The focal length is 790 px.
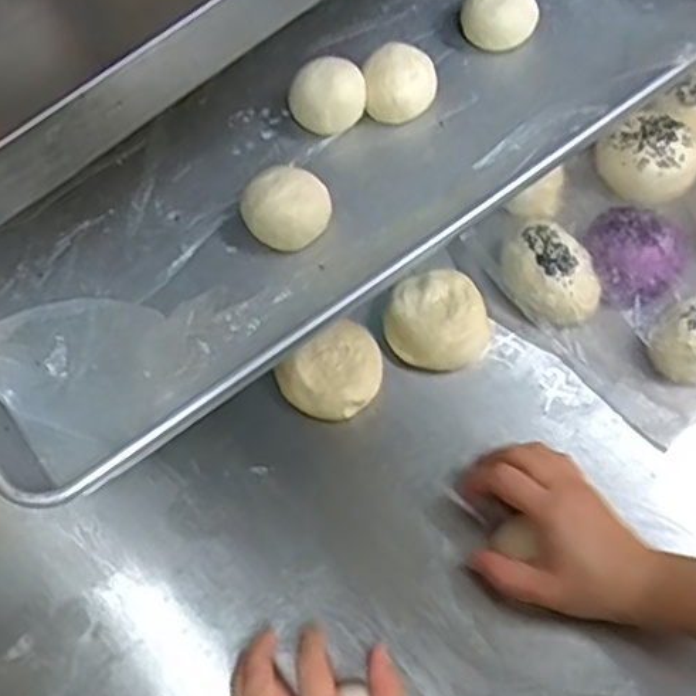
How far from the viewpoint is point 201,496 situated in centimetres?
58.2

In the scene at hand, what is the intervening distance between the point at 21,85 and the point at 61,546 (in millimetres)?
311

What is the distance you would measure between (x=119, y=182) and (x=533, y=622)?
414 millimetres

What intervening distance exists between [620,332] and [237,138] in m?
0.32

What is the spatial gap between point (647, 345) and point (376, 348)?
207 millimetres

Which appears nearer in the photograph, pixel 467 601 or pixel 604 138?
pixel 467 601

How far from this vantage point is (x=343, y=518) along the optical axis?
57.2cm

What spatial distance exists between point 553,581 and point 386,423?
175 mm

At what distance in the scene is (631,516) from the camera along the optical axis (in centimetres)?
58.7

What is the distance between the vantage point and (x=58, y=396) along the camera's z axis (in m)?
0.45

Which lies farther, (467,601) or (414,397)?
(414,397)

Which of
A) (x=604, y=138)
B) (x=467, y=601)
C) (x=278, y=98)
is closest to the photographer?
(x=467, y=601)

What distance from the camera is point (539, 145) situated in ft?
1.69

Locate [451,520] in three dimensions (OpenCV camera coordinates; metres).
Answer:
(0.075, 0.125, 0.568)

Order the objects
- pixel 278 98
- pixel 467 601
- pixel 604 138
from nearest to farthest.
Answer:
pixel 467 601, pixel 278 98, pixel 604 138

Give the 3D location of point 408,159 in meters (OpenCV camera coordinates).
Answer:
(0.043, -0.132, 0.553)

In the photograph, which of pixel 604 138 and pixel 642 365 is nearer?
pixel 642 365

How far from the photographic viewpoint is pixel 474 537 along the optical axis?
0.56 metres

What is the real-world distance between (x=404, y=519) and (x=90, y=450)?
0.759 ft

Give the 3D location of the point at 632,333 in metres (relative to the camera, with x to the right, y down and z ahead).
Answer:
(0.217, -0.011, 0.593)

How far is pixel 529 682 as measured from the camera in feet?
1.66

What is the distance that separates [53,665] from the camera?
0.54 m

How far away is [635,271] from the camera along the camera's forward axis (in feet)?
1.95
